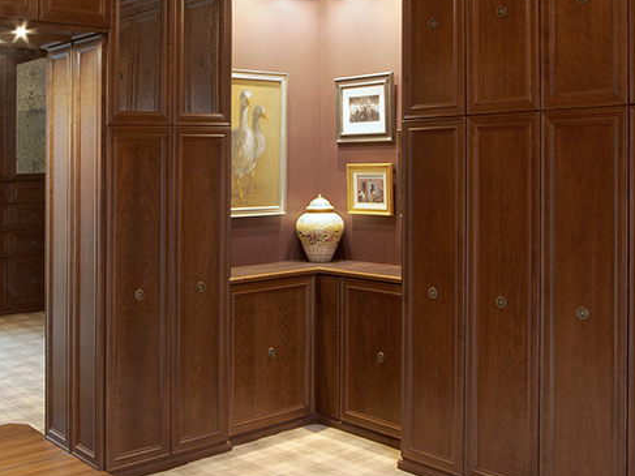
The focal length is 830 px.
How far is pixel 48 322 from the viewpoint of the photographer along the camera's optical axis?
4421 millimetres

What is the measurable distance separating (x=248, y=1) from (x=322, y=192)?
4.17ft

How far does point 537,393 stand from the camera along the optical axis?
369 cm

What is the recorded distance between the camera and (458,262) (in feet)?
13.1

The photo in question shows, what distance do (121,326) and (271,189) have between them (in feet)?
4.77

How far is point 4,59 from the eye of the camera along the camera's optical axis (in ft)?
26.2

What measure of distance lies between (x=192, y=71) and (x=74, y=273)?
3.97 ft

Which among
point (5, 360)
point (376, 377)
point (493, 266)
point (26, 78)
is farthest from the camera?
point (26, 78)

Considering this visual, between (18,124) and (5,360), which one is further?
(18,124)

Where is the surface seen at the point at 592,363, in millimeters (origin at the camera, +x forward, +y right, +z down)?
(3502, 1127, 513)

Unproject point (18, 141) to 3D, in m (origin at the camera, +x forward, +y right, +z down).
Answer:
(8.14, -3.00, -0.97)

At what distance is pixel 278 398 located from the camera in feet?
15.7

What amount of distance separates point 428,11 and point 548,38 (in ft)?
2.28

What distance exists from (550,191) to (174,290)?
1.89m

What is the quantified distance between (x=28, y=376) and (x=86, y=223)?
2380 millimetres

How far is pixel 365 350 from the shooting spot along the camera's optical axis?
15.4 ft

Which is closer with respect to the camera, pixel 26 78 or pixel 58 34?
pixel 58 34

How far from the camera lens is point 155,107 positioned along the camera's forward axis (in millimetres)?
4118

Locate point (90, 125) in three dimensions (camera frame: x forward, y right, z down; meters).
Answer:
(4.05, -1.13, -0.56)

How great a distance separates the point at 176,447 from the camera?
4277 mm

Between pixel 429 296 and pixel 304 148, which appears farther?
pixel 304 148

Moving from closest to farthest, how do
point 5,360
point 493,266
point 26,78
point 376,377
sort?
point 493,266, point 376,377, point 5,360, point 26,78

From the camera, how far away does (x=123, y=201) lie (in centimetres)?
403
